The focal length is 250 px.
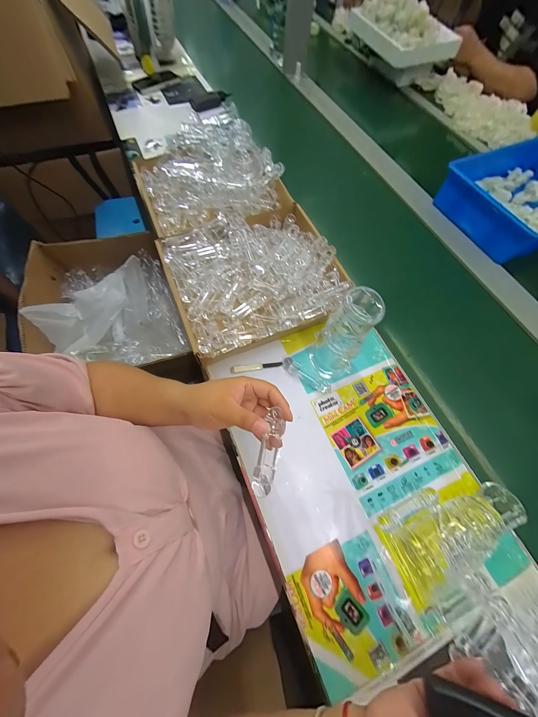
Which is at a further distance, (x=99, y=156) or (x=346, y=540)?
(x=99, y=156)

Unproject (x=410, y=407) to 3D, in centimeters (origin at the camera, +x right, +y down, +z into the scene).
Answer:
(24.7, 8.5, 42.7)

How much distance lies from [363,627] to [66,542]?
366 mm

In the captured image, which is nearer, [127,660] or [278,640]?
[127,660]

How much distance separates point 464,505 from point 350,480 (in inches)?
5.89

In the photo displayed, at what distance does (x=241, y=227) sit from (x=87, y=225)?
1.037 m

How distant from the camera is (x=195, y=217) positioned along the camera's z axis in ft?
1.806

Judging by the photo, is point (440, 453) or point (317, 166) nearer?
point (440, 453)

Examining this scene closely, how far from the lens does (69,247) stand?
68.9 cm

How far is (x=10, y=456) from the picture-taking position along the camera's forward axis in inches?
7.35

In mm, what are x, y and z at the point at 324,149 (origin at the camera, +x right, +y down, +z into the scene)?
(149, -556, 653)

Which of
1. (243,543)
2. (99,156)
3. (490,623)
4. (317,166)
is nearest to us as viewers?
(490,623)

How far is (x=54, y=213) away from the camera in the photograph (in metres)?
0.968

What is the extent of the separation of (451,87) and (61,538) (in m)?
1.583

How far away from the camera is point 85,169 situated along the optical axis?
0.912m

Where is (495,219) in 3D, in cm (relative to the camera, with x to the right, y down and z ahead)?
(53.1, -32.6, 57.6)

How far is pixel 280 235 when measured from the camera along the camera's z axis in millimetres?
504

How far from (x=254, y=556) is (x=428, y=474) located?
0.324 m

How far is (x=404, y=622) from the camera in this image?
0.320 metres

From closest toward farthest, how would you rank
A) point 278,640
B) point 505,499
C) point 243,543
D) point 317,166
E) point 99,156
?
point 505,499
point 243,543
point 278,640
point 317,166
point 99,156

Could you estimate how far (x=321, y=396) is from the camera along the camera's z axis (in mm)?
432

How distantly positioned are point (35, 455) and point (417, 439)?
19.19 inches

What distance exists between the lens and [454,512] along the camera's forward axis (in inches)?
13.23
